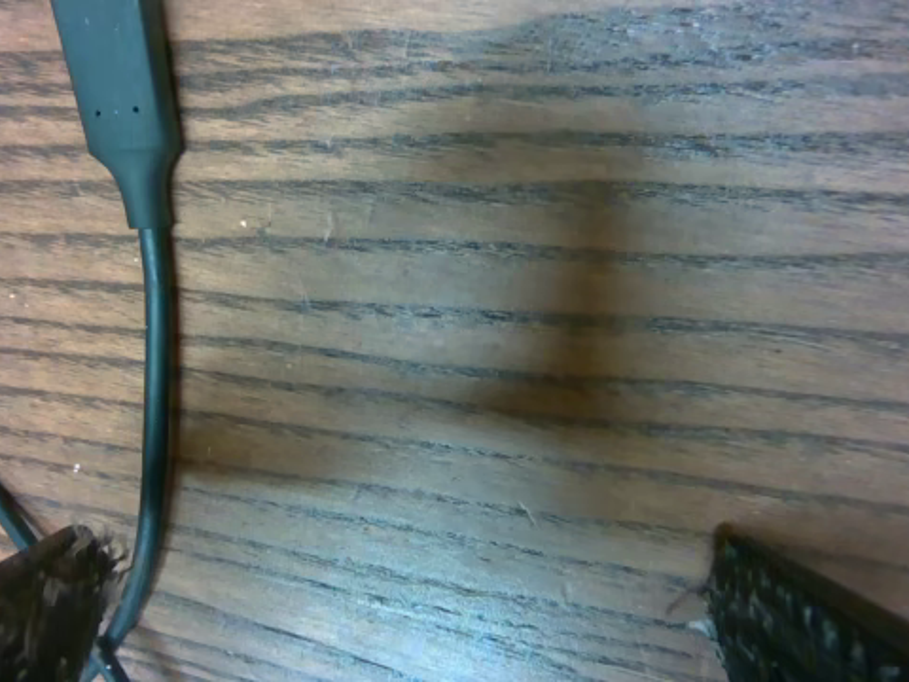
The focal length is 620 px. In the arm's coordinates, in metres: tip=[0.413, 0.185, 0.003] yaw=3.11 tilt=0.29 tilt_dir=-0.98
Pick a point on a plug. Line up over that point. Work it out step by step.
Plug: pixel (112, 122)
Where the gripper would land: (427, 529)
Offset right in the picture ≈ -0.048 m
Offset up in the picture ≈ 0.067 m
Picture right, in the arm's axes = (cos(yaw), sin(yaw)) = (cos(3.11), sin(3.11)) = (-1.000, 0.032)
Picture up, in the arm's axes = (-sin(yaw), cos(yaw)) = (-0.032, -1.000)
Move = offset right × picture right + offset up × picture up = -0.048 × (-1.000, 0.032) + 0.067 × (-0.032, -1.000) = (0.046, -0.069) m
New position = tip + move = (0.413, 0.185) + (0.046, -0.069) = (0.459, 0.116) m
Length of the move = √(0.046² + (-0.069)²) = 0.083 m
Lined up already (within 0.02 m)? 0.083 ≥ 0.02, so no
